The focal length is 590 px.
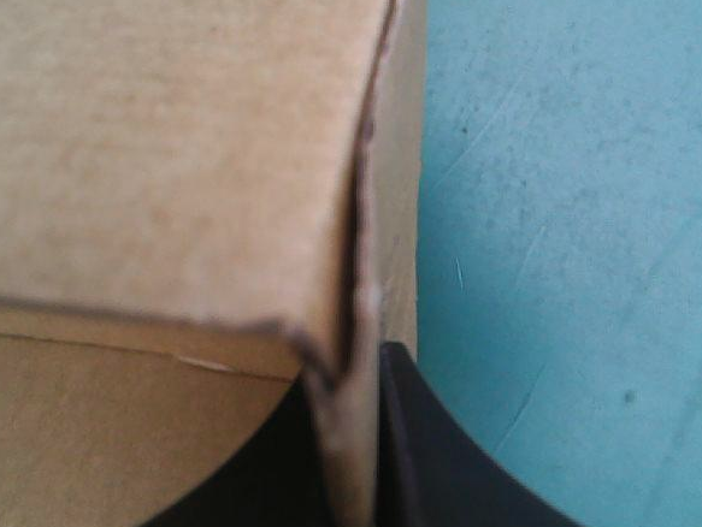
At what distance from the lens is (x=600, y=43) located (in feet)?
0.704

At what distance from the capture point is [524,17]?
0.219 m

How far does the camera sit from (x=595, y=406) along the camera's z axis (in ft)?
0.726

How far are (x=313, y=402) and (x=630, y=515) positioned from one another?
17.9 centimetres

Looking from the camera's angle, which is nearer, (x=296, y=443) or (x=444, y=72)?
(x=296, y=443)

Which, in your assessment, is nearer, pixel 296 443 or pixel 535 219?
pixel 296 443

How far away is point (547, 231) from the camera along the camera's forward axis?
222mm

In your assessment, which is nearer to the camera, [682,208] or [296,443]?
[296,443]

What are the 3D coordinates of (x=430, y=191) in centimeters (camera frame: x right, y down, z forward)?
(3.1, -2.8, 23.0)

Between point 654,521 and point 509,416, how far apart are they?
0.060 m

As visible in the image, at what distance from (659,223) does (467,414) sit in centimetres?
9.9

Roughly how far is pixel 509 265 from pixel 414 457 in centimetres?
15.6

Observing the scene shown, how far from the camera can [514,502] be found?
0.229 ft

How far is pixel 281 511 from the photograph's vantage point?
0.218ft

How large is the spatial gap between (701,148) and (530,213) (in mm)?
62

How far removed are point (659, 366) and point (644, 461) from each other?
0.034 m

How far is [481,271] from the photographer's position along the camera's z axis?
8.95 inches

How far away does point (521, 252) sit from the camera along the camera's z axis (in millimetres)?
224

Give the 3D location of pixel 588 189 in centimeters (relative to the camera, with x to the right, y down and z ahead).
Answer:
(8.7, -2.7, 21.8)

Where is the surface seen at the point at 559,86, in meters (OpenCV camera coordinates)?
(0.077, -0.066, 0.218)

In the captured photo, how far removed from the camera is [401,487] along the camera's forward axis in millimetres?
73
